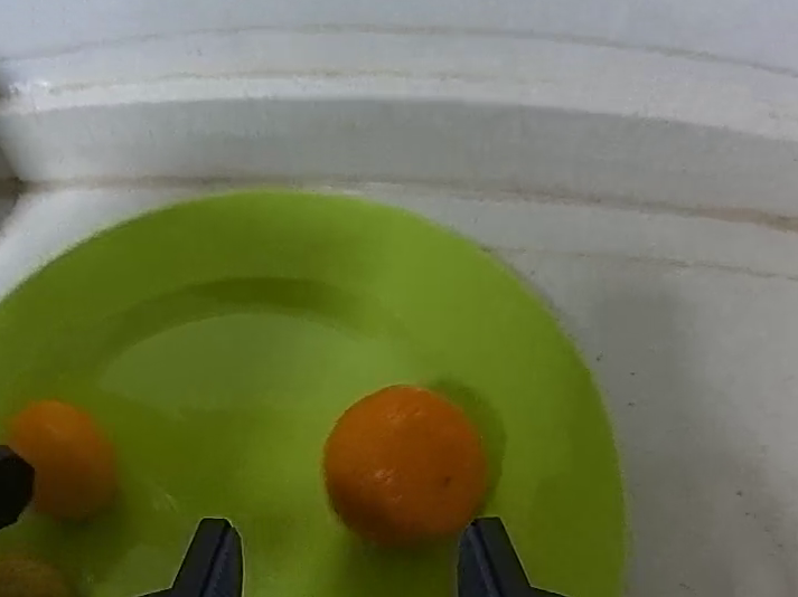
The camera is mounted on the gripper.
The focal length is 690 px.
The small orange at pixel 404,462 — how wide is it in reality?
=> 3.9 centimetres
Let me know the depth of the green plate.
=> 22.6 centimetres
